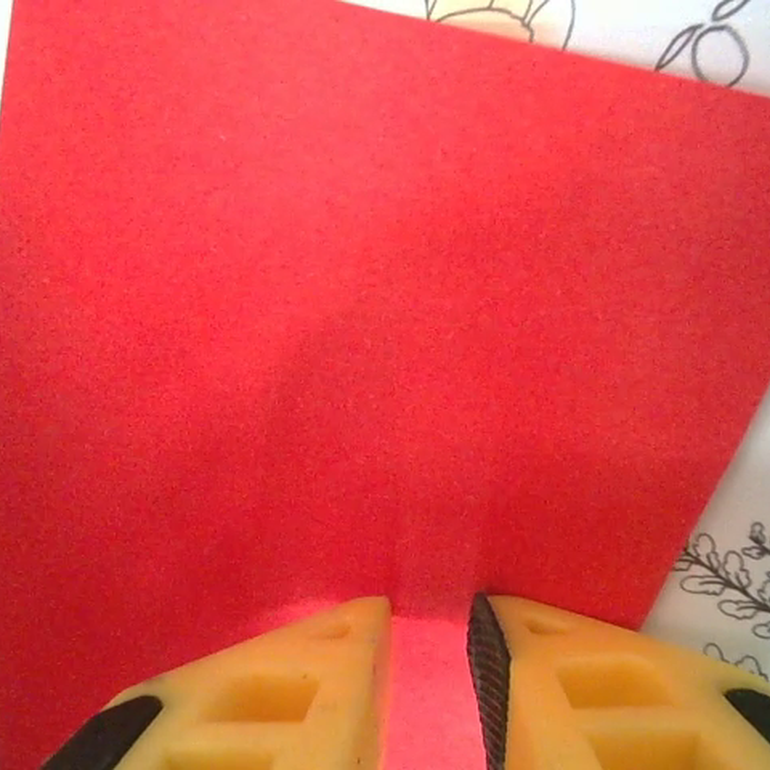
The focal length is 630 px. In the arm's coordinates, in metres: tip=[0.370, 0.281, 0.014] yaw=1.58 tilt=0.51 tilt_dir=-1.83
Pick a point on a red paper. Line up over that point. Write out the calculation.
Red paper: at (372, 303)
Spot straight below the gripper: (441, 623)
Offset right in the image ≈ -0.010 m
Offset up in the image ≈ 0.047 m
Image right, in the arm's axes = (cos(yaw), sin(yaw)) = (cos(1.58), sin(1.58)) = (-0.009, 1.000)
Image up, in the arm's axes = (-sin(yaw), cos(yaw)) = (-1.000, -0.009)
Move = offset right × image right + offset up × image up = -0.010 × (-0.009, 1.000) + 0.047 × (-1.000, -0.009) = (-0.047, -0.010) m
Target = tip + move = (0.370, 0.281) + (-0.047, -0.010) = (0.323, 0.271) m
Length of the move = √((-0.047)² + (-0.010)²) = 0.048 m
Lined up to begin with (within 0.02 m)? 0.048 ≥ 0.02, so no
